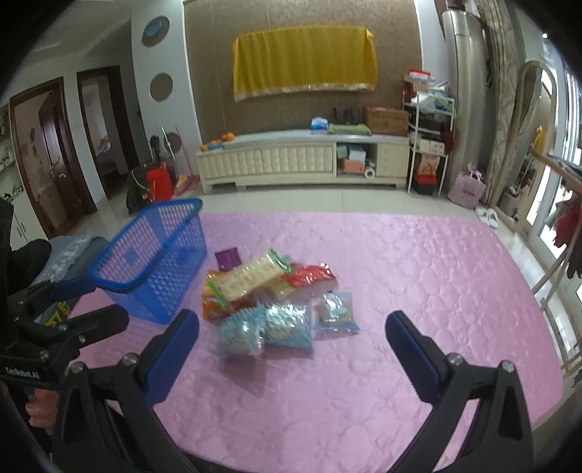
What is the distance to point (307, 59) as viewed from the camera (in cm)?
125.7

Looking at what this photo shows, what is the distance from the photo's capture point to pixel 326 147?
58.43 inches

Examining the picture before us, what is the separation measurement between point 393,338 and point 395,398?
8.40 inches

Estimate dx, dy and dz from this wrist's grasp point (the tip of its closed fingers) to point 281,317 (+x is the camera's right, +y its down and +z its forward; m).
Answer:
(-0.016, 0.062, 0.175)

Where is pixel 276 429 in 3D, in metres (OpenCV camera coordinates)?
(-0.019, 0.224, 0.207)

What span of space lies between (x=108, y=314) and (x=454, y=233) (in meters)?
0.65

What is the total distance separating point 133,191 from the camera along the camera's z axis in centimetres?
159.4

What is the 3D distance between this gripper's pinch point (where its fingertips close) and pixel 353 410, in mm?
205

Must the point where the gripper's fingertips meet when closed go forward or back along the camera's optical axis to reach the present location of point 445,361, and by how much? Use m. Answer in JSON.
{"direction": "back", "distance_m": 0.068}

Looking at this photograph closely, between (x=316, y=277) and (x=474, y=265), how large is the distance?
0.36 meters

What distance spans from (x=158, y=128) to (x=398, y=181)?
90.43 inches

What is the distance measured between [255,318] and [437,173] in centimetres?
177.3

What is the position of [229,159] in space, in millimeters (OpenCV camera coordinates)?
(-492, -695, 1608)

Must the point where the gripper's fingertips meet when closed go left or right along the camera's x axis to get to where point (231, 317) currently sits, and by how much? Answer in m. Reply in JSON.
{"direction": "left", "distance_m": 0.088}

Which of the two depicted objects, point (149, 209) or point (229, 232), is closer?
point (149, 209)

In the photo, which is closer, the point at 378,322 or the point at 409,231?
the point at 378,322

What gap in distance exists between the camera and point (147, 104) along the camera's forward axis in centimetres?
155.2

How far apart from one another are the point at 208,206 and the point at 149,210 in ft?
4.09

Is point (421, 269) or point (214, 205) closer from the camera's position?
point (421, 269)

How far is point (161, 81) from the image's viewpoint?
4.637 ft

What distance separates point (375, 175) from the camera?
62.05 inches

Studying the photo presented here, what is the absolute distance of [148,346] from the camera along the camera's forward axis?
71mm

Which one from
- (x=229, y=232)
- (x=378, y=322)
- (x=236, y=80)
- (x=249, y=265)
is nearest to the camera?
(x=378, y=322)

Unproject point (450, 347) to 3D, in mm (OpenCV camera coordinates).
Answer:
(245, 155, 256)

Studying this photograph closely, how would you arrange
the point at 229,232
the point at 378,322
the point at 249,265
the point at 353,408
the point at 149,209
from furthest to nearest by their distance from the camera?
the point at 229,232 > the point at 149,209 > the point at 249,265 > the point at 378,322 > the point at 353,408

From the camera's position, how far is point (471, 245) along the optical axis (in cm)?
42.2

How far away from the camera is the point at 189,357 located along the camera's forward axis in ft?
0.95
